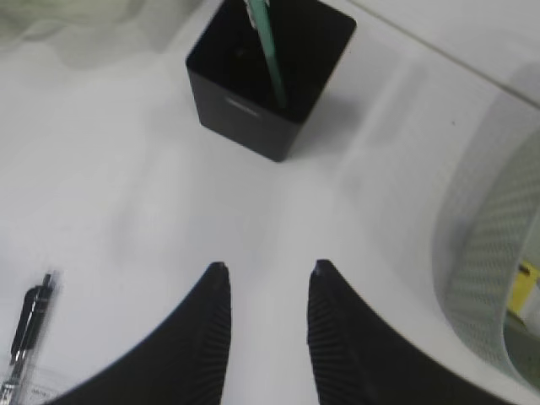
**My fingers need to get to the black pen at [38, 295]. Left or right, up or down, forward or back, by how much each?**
Approximately 15 cm left, 11 cm down and 13 cm forward.

